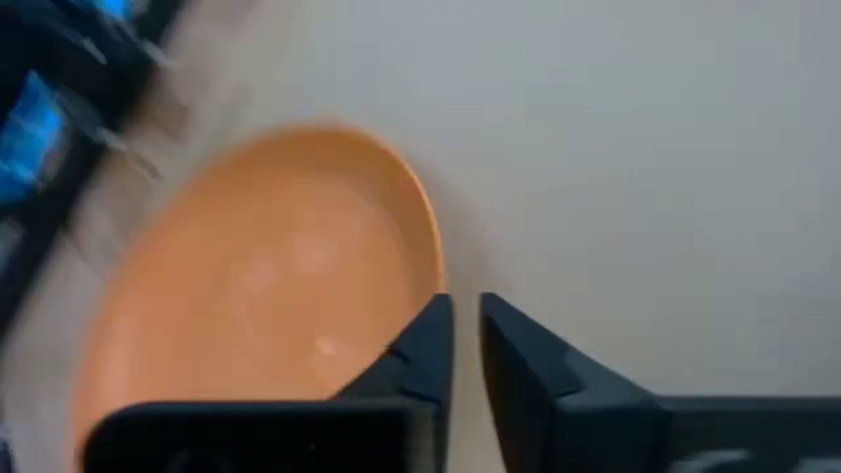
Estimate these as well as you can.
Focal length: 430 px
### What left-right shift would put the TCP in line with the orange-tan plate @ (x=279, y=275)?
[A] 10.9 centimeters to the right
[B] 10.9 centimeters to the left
B

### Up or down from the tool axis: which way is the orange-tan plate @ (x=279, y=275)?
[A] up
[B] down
B

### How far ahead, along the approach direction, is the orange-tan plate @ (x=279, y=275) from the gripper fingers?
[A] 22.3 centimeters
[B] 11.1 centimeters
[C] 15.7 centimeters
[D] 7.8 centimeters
C

